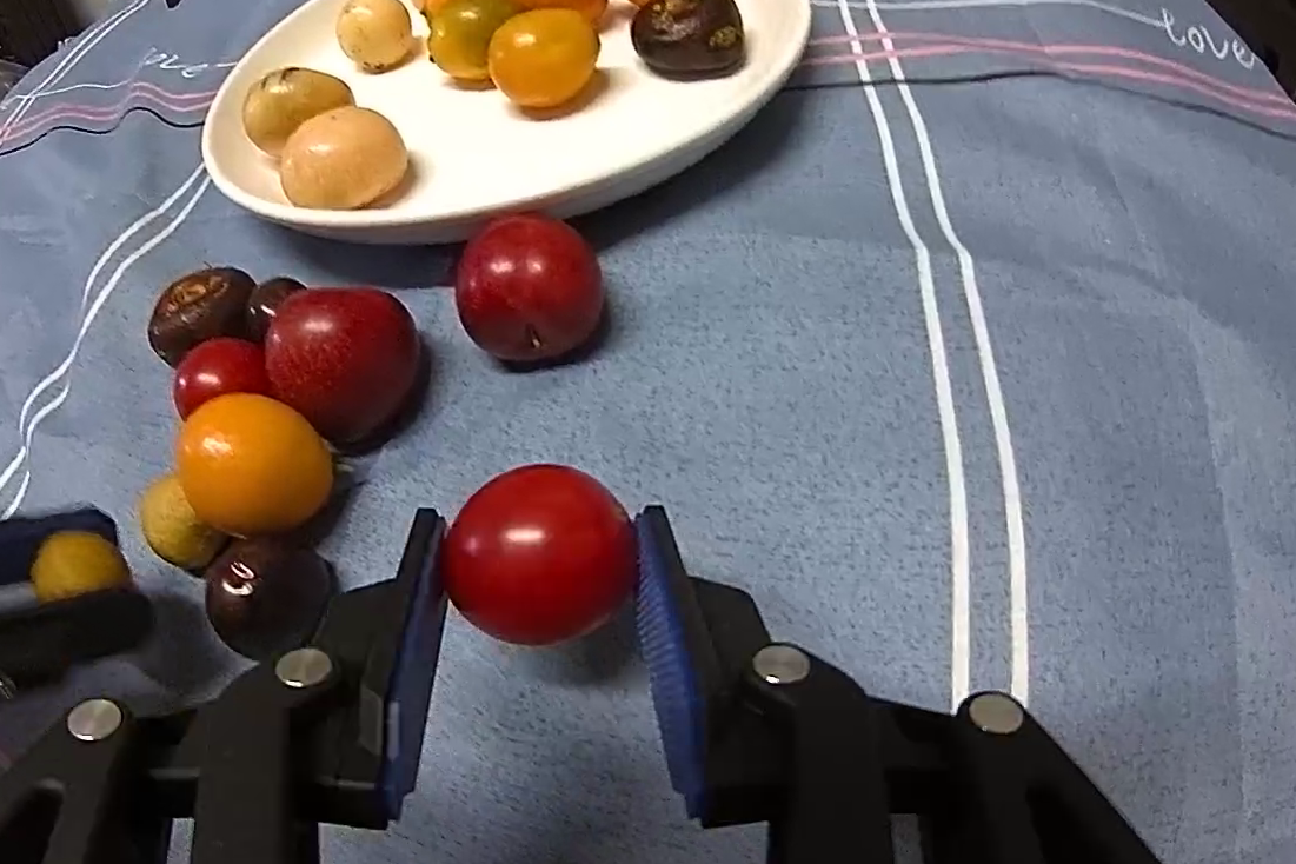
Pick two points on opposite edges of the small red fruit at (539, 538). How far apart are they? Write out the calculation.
Actual span ≈ 3.0 cm
Edge pixels: (539, 464), (539, 645)
Apparent span = 645 − 464 = 181 px
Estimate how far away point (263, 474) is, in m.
0.155
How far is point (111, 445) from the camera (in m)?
0.214
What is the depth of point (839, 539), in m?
0.146
